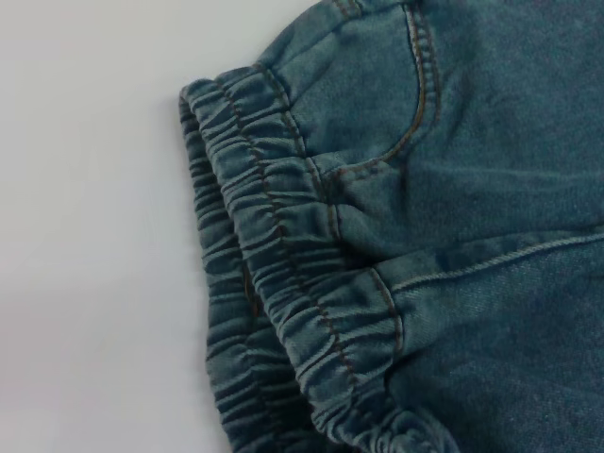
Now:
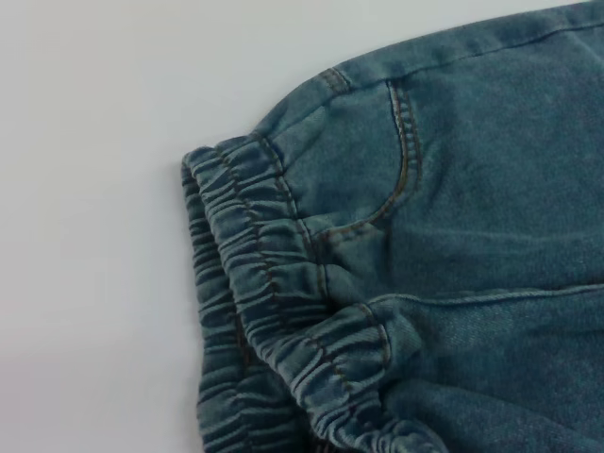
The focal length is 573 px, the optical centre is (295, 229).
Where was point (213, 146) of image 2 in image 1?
[213, 78]
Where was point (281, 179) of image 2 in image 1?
[288, 114]
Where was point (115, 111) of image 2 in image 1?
[105, 41]
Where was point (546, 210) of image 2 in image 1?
[575, 146]
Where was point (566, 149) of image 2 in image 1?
[597, 79]
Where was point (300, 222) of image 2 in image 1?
[309, 160]
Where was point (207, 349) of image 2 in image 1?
[212, 298]
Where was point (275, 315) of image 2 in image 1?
[283, 260]
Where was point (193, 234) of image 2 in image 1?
[194, 175]
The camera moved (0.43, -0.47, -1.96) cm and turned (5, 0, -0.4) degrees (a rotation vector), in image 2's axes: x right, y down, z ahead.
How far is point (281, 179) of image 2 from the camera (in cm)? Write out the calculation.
Same point in image 1: (288, 114)
Lens distortion: small
Without the rotation = (288, 114) rotated by (-5, 0, 0.4) degrees = (289, 165)
Disparity in y = 165 − 179 = -14 px
Pixels from centre = 165 − 229 = -64 px
Depth = (focal length × move down − pixels from centre × move ahead) / disparity = (573 × (-0.47) − (-64) × (-1.96)) / (-14) = (-269.31 − 125.44) / (-14) = -394.75 / (-14) = 28.2 cm
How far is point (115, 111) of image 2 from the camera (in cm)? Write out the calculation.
Same point in image 1: (105, 41)
Lens distortion: small
Without the rotation = (105, 41) rotated by (-5, 0, 0.4) degrees = (111, 94)
Disparity in y = 94 − 111 = -17 px
Pixels from centre = 94 − 229 = -135 px
Depth = (focal length × move down − pixels from centre × move ahead) / disparity = (573 × (-0.47) − (-135) × (-1.96)) / (-17) = (-269.31 − 264.6) / (-17) = -533.91 / (-17) = 31.4 cm
